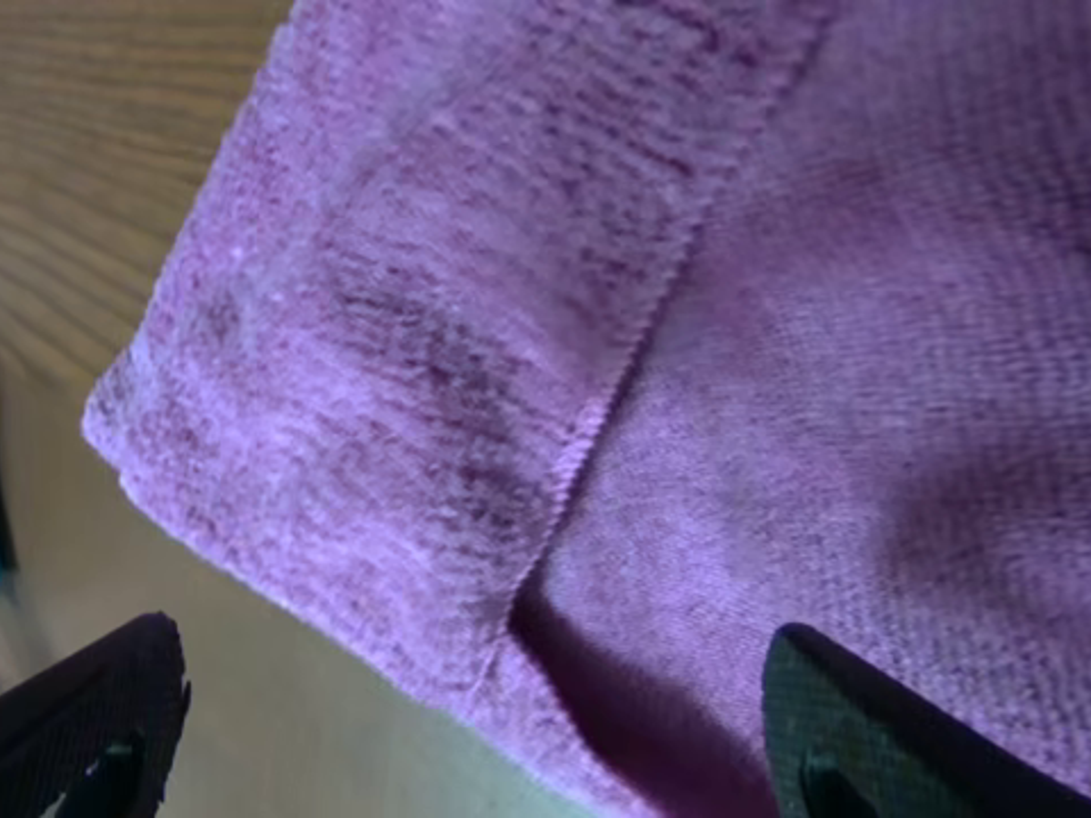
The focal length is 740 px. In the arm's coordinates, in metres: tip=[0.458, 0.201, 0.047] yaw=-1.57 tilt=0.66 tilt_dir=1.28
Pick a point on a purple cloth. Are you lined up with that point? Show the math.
Purple cloth: pixel (664, 351)
Spot straight below the gripper: (650, 531)
Gap right in the picture ≈ 0.001 m
Gap up in the picture ≈ 0.035 m
Picture right, in the arm's axes = (cos(yaw), sin(yaw)) = (cos(-1.57), sin(-1.57)) = (0.001, -1.000)
Picture up, in the arm's axes = (-sin(yaw), cos(yaw)) = (1.000, 0.001)
Move = gap right × picture right + gap up × picture up = 0.001 × (0.001, -1.000) + 0.035 × (1.000, 0.001) = (0.035, -0.001) m
Target = tip + move = (0.458, 0.201) + (0.035, -0.001) = (0.493, 0.200) m
Distance to move = √(0.035² + (-0.001)²) = 0.035 m
Lined up (within 0.02 m)? 0.035 ≥ 0.02, so no
